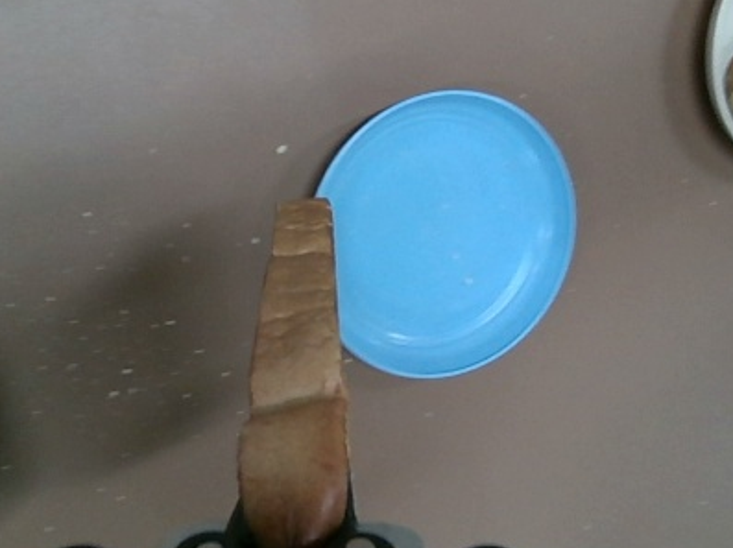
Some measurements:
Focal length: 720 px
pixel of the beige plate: (726, 89)
